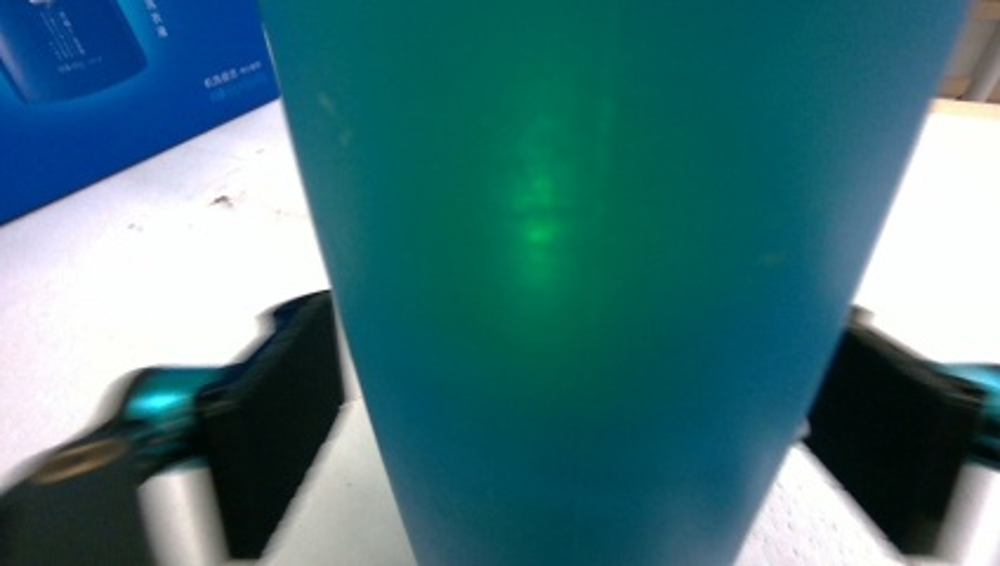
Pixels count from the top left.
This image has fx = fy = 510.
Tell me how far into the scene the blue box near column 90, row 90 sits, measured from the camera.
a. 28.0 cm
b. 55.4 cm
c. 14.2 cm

a. 28.0 cm

